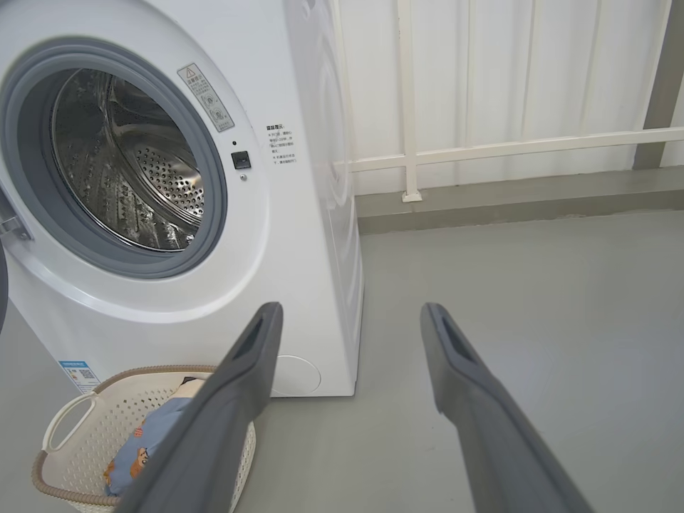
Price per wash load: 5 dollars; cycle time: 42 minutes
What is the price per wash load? The price per wash load is 5 dollars.
please estimate depth for point [663, 392]
Answer in cm. Leave out the unit. 55.4
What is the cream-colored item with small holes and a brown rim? A laundry basket
From the camera, how far is the white railing at pixel [526, 143]? Answer in cm. Leave out the unit. 110.8
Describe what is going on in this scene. A white front-loading machine stands with its round door open, and a basket holding some fabric sits on the floor in front of it. To the right is a bare gray floor with a railing along a pale wall. Two gray gripper fingers reach in from the bottom of the view.
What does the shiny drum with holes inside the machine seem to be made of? Metal
